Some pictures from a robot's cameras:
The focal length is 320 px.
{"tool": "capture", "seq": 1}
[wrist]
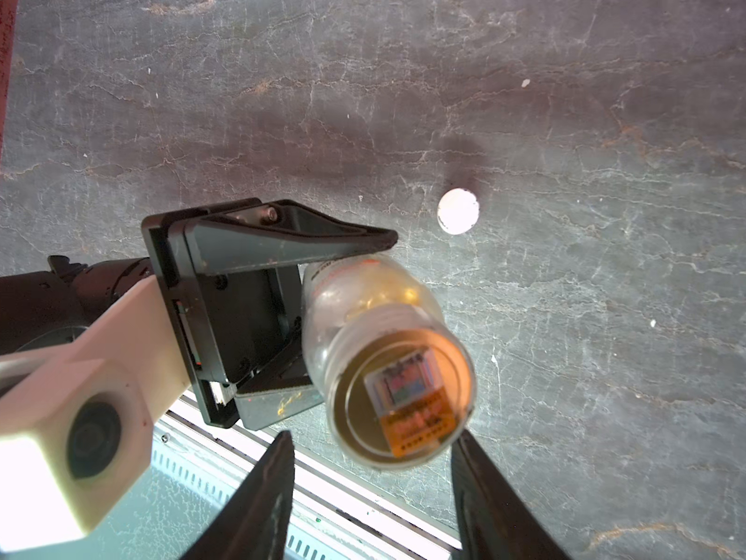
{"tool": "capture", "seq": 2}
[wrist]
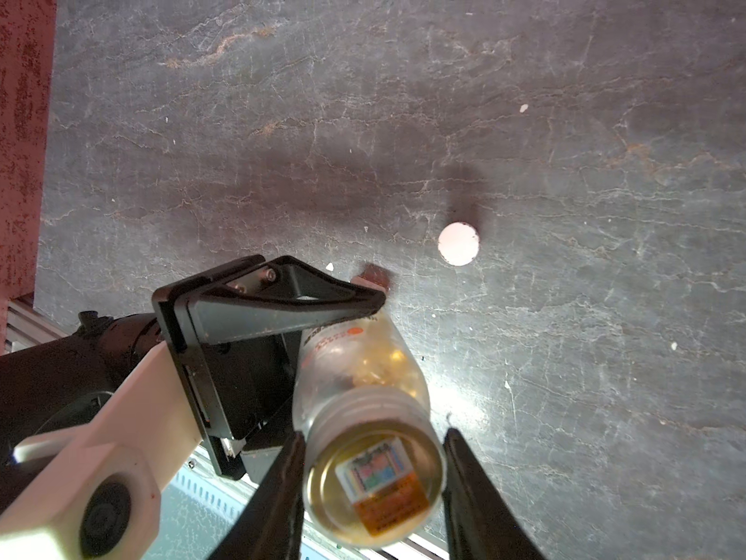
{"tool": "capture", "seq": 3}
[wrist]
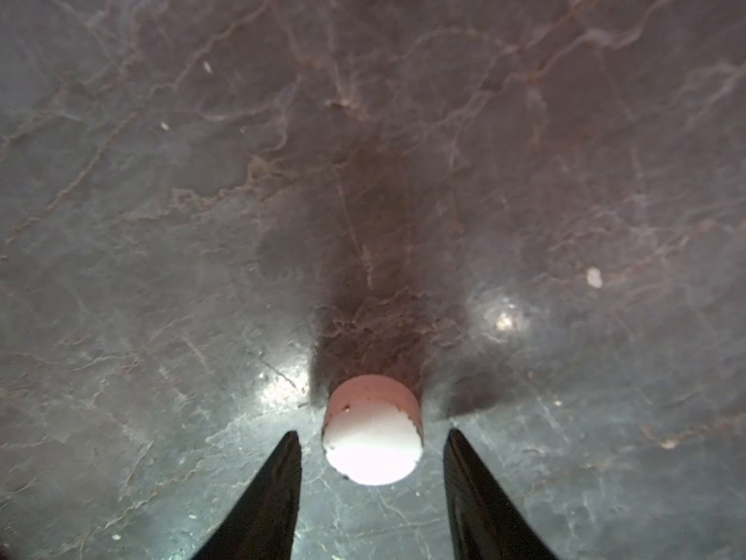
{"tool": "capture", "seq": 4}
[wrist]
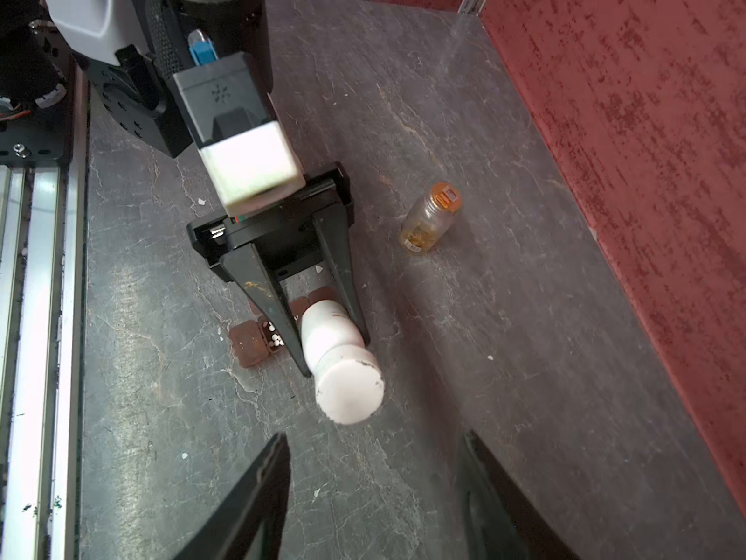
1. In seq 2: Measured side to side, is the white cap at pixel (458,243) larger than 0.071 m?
Nope
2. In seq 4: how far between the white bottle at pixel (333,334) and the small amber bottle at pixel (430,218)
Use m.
~0.232 m
